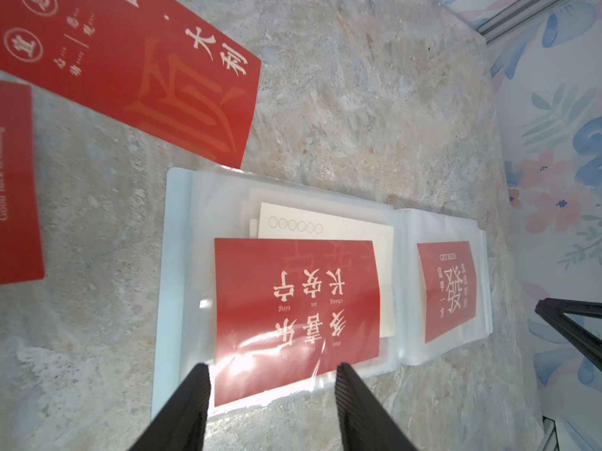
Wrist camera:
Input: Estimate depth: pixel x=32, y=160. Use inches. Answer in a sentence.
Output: The depth of pixel x=32, y=160 is 4.3 inches.
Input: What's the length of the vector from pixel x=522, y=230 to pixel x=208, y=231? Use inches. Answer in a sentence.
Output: As the crow flies, pixel x=522, y=230 to pixel x=208, y=231 is 24.9 inches.
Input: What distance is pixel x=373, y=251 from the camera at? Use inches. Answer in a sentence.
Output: The range from the camera to pixel x=373, y=251 is 9.1 inches.
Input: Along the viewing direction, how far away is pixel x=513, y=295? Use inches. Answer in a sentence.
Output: In camera coordinates, pixel x=513, y=295 has a depth of 19.2 inches.
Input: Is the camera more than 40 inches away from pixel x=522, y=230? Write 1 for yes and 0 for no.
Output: 0
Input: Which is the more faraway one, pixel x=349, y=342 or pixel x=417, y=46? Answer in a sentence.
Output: Given pixel x=349, y=342 and pixel x=417, y=46, the farther one from the lens is pixel x=417, y=46.
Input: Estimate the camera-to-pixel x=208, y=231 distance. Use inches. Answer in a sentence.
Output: Along the camera's viewing axis, pixel x=208, y=231 is 5.9 inches out.
